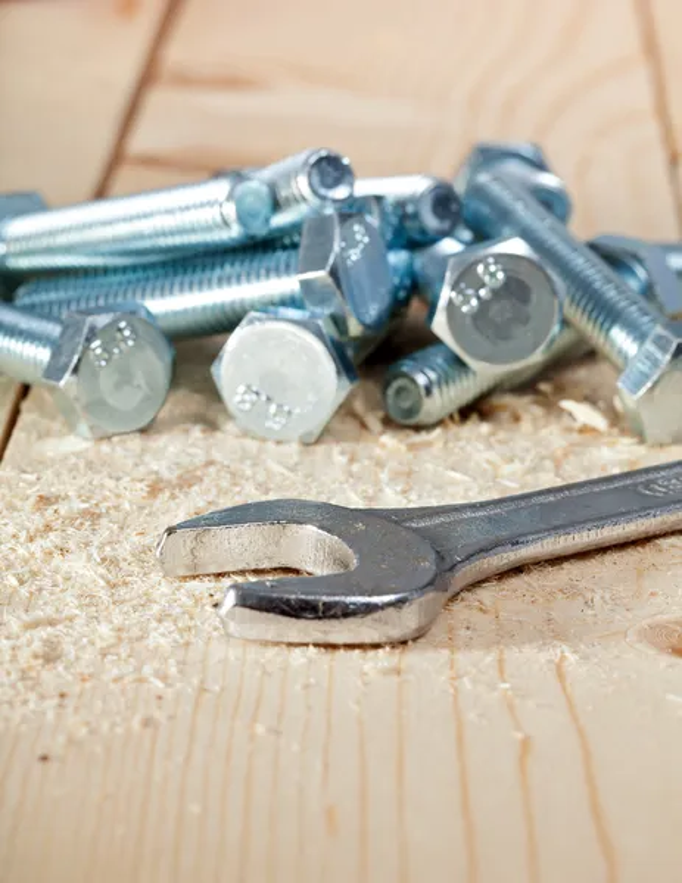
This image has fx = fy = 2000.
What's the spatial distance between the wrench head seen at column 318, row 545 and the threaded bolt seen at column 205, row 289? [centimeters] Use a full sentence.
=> The real-world distance between the wrench head seen at column 318, row 545 and the threaded bolt seen at column 205, row 289 is approximately 6.6 cm.
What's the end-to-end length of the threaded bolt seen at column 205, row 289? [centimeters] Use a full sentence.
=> The length of the threaded bolt seen at column 205, row 289 is about 5.7 cm.
